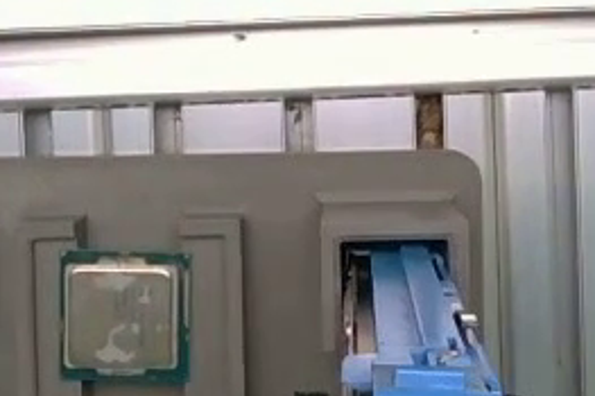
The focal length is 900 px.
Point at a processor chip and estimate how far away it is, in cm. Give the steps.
Position in the image: (127, 333)
Opposite edges: (124, 254), (124, 379)
Size in pixels = 379 − 254 = 125 px
Physical size ≈ 3.6 cm
Depth = focal length × physical size ÷ size in pixels = 900 × 3.6 ÷ 125 = 25.9 cm
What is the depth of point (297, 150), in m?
0.27
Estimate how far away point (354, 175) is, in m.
0.27
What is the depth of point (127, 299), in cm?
25.3
